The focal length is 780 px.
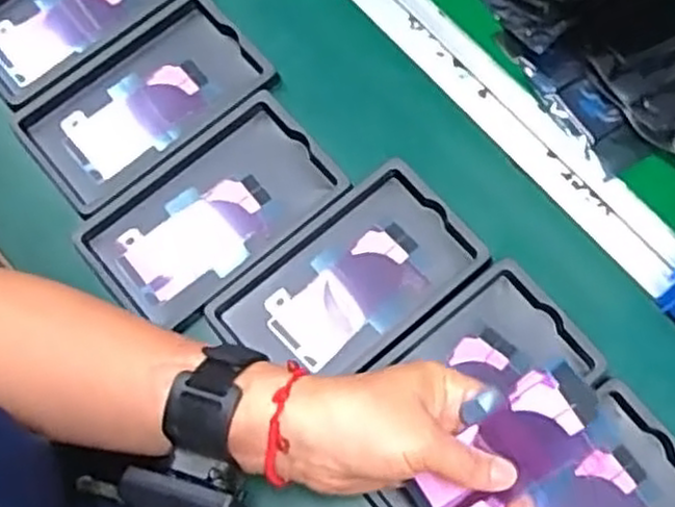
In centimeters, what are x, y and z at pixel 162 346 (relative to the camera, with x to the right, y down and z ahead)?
(-9.0, 4.8, 40.3)

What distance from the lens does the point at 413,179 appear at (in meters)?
0.50

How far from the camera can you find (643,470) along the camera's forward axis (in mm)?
444

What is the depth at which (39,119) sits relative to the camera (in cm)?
53.3

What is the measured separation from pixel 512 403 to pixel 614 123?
9.01 inches

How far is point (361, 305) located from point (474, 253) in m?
0.08

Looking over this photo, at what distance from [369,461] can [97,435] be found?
145mm

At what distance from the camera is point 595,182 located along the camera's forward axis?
1.677 ft

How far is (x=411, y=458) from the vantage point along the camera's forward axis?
362 millimetres

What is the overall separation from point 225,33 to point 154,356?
256mm

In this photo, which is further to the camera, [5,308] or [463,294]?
[463,294]

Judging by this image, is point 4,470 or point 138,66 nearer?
point 4,470

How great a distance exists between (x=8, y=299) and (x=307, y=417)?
0.568 feet

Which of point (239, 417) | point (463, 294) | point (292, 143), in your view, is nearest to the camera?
point (239, 417)

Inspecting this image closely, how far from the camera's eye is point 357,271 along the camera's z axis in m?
0.49

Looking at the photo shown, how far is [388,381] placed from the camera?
0.38 meters

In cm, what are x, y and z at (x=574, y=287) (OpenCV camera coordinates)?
(15.7, 2.3, 50.6)

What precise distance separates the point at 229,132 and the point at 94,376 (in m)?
0.20

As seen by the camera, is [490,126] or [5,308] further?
[490,126]

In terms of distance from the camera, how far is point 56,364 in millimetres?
396

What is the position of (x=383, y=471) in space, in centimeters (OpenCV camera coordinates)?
(2.2, 10.4, 36.8)

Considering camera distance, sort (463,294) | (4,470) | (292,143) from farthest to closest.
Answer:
(292,143)
(463,294)
(4,470)

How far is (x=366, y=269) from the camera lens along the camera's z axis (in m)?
0.49
